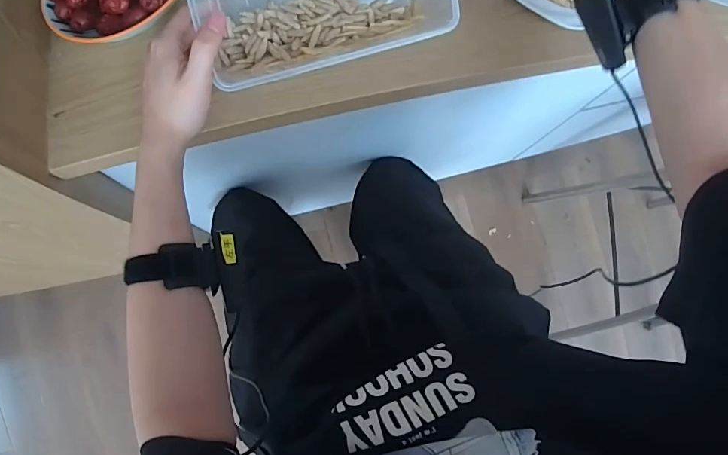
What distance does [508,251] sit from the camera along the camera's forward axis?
50.91 inches

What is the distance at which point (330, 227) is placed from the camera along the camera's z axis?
4.113ft

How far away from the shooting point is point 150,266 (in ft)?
1.107

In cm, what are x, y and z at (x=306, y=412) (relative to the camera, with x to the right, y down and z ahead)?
(-5.6, 17.8, 41.8)

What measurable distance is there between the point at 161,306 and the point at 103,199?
0.756 feet

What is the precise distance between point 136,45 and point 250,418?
0.397 meters

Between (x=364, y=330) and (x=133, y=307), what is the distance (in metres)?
0.224

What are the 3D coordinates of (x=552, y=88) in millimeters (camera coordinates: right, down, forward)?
(344, -246, 770)

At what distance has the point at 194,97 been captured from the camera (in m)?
0.332

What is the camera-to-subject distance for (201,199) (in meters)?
0.763

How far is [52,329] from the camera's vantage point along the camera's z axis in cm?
115.2

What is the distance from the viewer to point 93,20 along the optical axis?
0.358 metres

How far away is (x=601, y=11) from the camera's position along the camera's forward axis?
30.9cm

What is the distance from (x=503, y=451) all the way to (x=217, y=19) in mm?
367

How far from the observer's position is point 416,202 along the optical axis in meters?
0.709

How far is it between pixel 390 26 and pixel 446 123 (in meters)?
0.425

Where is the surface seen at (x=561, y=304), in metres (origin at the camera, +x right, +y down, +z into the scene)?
(0.571, 0.242, 1.270)
